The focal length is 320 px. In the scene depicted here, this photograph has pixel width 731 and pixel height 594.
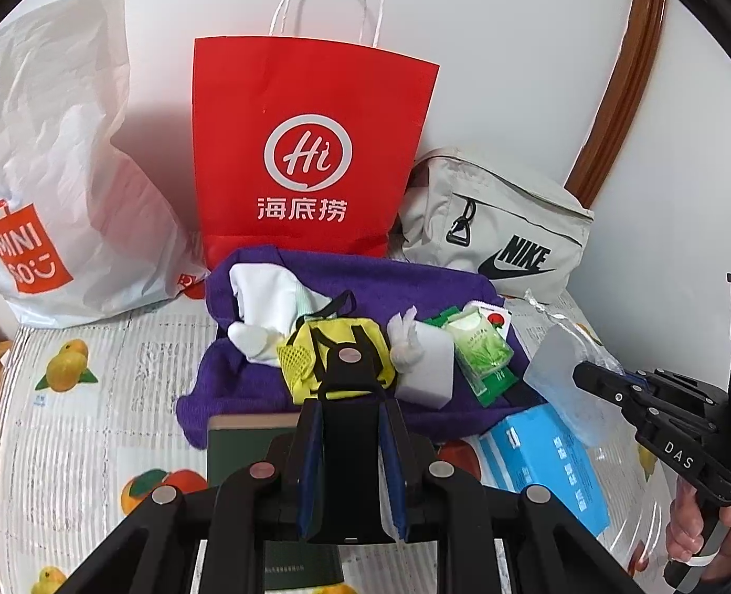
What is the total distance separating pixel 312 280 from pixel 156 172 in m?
0.258

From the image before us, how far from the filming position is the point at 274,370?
0.921 feet

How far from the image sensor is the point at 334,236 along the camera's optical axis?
36.9 cm

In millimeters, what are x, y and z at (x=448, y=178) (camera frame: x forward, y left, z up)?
(396, -110, 158)

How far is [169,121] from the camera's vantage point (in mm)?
300

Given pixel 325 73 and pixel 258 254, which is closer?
pixel 325 73

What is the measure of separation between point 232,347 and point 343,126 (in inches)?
8.96

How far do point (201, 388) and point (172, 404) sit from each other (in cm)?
5.3

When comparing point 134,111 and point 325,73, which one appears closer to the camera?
point 325,73

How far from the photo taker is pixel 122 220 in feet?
0.710

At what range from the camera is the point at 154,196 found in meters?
0.260

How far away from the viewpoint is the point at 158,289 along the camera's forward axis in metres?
0.288

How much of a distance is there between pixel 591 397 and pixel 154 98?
536 millimetres

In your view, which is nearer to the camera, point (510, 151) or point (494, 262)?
point (494, 262)

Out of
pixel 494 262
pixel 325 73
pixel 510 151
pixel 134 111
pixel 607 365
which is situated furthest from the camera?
pixel 510 151

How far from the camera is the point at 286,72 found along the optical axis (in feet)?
0.738

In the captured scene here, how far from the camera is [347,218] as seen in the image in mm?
354

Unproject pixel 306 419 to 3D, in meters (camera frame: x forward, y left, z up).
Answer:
(0.100, 0.020, -0.040)

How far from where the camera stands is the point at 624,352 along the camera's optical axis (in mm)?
530

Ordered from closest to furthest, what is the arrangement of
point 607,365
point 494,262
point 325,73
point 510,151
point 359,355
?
point 359,355 → point 607,365 → point 325,73 → point 494,262 → point 510,151

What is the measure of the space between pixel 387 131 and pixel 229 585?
0.337 metres

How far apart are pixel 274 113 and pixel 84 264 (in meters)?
0.215

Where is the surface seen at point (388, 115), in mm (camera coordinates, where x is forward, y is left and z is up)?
(278, -24, 177)
